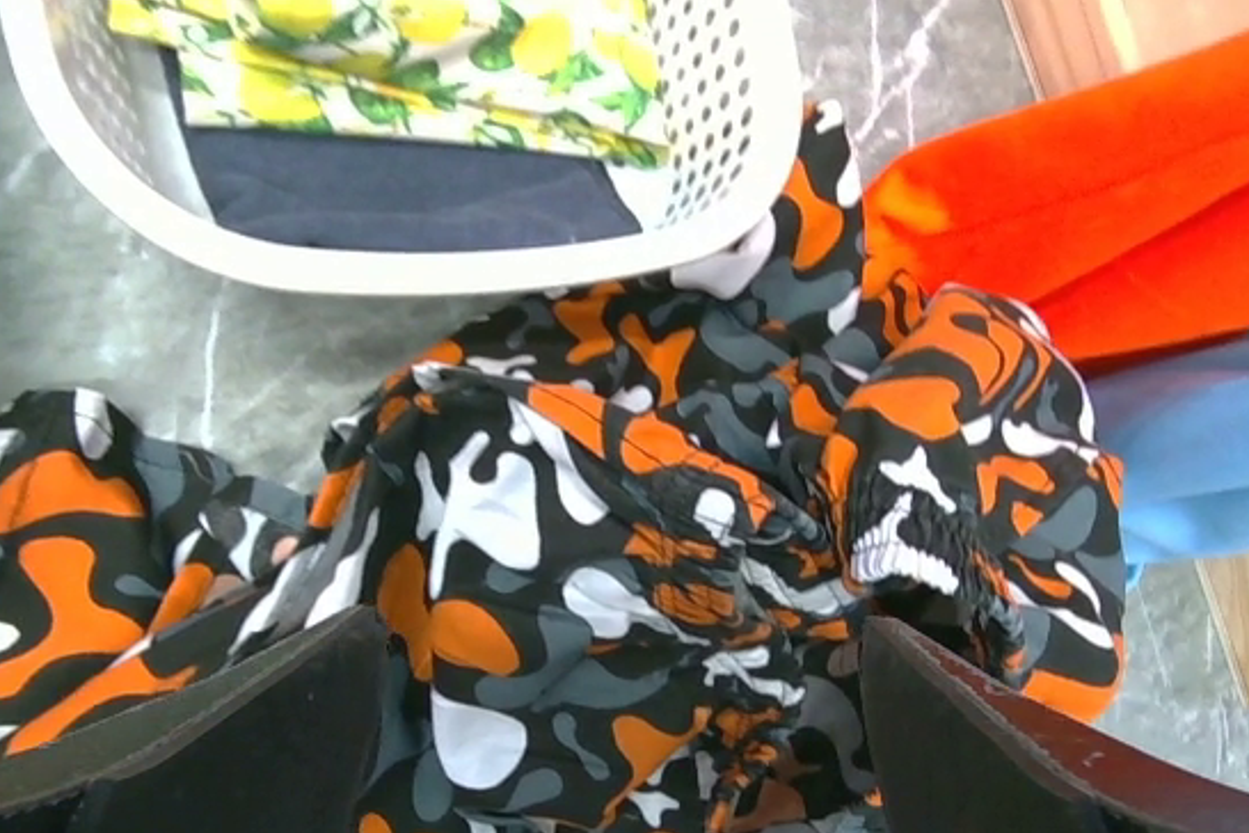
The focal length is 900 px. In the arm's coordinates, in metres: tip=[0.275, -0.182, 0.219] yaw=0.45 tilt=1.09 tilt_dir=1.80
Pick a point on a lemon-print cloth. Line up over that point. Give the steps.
Lemon-print cloth: at (536, 62)
Where the gripper would land: (493, 647)
Gap right in the picture ≈ 0.015 m
Gap up in the picture ≈ 0.210 m
Picture right, in the arm's axes = (cos(yaw), sin(yaw)) = (cos(0.45), sin(0.45)) = (0.900, 0.435)
Picture up, in the arm's axes = (-sin(yaw), cos(yaw)) = (-0.435, 0.900)
Move = gap right * picture right + gap up * picture up = 0.015 * (0.900, 0.435) + 0.210 * (-0.435, 0.900) = (-0.078, 0.196) m
Goal = tip + move = (0.275, -0.182) + (-0.078, 0.196) = (0.197, 0.014) m
Length of the move = sqrt((-0.078)^2 + 0.196^2) = 0.211 m
Lined up to begin with (within 0.02 m)? 0.211 >= 0.02, so no
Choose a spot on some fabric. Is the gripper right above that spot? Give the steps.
Fabric: at (1202, 195)
Where the gripper would land: (493, 647)
Gap right in the picture ≈ 0.215 m
Gap up in the picture ≈ 0.151 m
Picture right, in the arm's axes = (cos(yaw), sin(yaw)) = (cos(0.45), sin(0.45)) = (0.900, 0.435)
Picture up, in the arm's axes = (-sin(yaw), cos(yaw)) = (-0.435, 0.900)
Move = gap right * picture right + gap up * picture up = 0.215 * (0.900, 0.435) + 0.151 * (-0.435, 0.900) = (0.128, 0.229) m
Goal = tip + move = (0.275, -0.182) + (0.128, 0.229) = (0.403, 0.047) m
Length of the move = sqrt(0.128^2 + 0.229^2) = 0.262 m
Lined up (within 0.02 m)? 0.262 >= 0.02, so no
